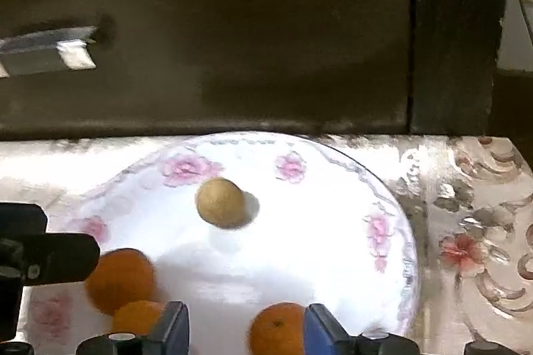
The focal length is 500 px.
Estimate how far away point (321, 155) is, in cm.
25.4
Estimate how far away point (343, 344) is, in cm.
10.2
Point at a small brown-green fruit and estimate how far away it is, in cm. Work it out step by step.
Position in the image: (220, 202)
Edge pixels: (218, 178), (223, 228)
Size in pixels = sqrt((223 - 218)^2 + (228 - 178)^2) = 50 px
True size: about 2.6 cm
Distance from the camera = focal length * true size / size in pixels = 500 * 2.6 / 50 = 26.0 cm
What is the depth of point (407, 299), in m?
0.186
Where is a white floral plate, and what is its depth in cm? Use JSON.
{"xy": [386, 231], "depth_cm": 21.7}
